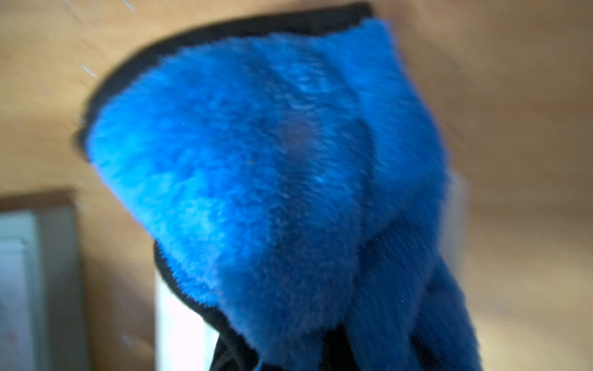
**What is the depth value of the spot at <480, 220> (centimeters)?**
9.4 centimeters

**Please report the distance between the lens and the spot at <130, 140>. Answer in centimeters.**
5.5 centimeters

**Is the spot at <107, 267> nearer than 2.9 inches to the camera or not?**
no

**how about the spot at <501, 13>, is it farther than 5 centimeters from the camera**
yes

